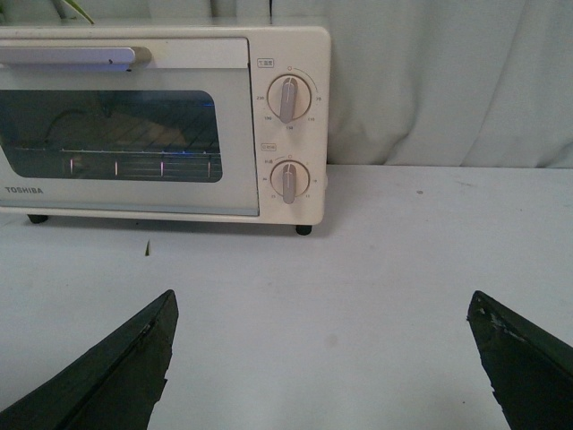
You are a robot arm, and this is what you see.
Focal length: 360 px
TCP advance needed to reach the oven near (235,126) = 23.2 centimetres.
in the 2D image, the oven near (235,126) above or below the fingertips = Above.
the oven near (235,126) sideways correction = 5.4 centimetres to the left.
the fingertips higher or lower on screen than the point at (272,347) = Higher.
